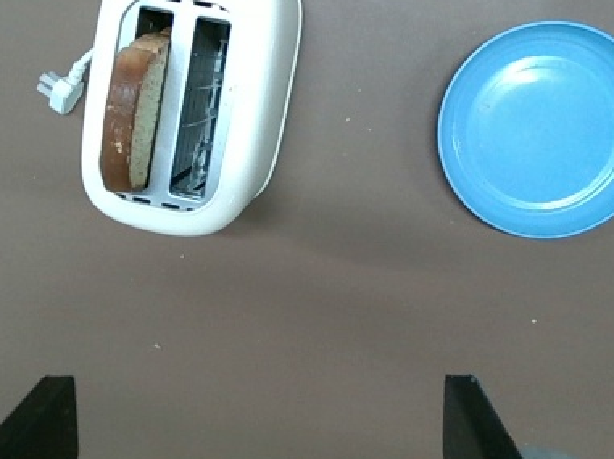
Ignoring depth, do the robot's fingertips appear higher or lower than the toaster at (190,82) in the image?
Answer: lower
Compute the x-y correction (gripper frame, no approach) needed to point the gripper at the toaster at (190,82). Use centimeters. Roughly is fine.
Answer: 7 to the left; 9 up
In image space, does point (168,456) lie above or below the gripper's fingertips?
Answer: below
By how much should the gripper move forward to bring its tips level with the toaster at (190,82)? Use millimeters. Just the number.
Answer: 296
